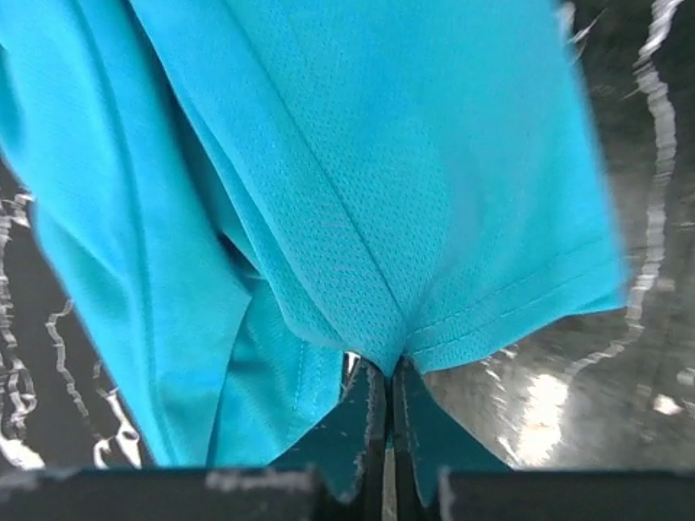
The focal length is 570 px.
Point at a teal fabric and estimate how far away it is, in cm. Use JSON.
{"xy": [296, 155], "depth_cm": 14.5}
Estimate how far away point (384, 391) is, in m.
0.118
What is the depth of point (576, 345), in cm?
20.5
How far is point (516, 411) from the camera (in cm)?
21.7
